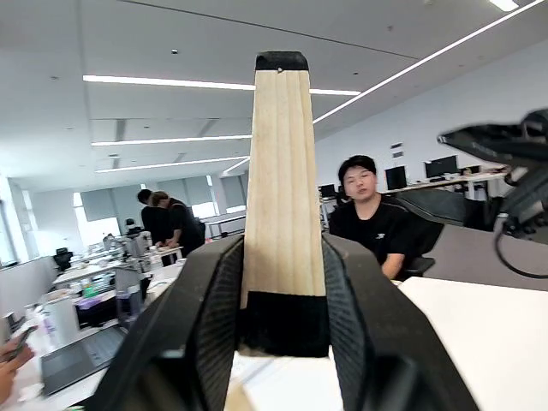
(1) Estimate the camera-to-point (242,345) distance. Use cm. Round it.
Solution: 8 centimeters
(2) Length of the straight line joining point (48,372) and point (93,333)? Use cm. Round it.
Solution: 25 centimeters
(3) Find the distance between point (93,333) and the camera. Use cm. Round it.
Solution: 99 centimeters
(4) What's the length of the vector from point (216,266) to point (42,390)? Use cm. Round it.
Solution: 94 centimeters
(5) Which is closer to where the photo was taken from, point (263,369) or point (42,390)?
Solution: point (263,369)
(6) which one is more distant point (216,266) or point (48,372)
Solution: point (48,372)
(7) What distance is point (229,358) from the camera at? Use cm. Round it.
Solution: 7 centimeters
